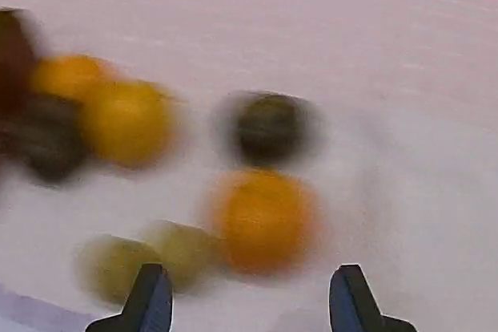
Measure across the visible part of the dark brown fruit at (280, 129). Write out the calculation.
Actual size ≈ 3.1 cm
Edges: (234, 129), (307, 129)
Size in pixels = 307 − 234 = 73 px
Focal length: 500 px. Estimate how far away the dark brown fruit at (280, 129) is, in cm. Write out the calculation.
Distance from the camera = focal length × actual size / size in pixels = 500 × 3.1 / 73 = 21.2 cm
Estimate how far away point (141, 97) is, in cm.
21.6
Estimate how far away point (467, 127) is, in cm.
21.0
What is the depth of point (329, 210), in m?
0.197
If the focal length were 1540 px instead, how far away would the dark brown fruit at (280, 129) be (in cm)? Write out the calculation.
Distance from the camera = focal length × actual size / size in pixels = 1540 × 3.1 / 73 = 65.4 cm
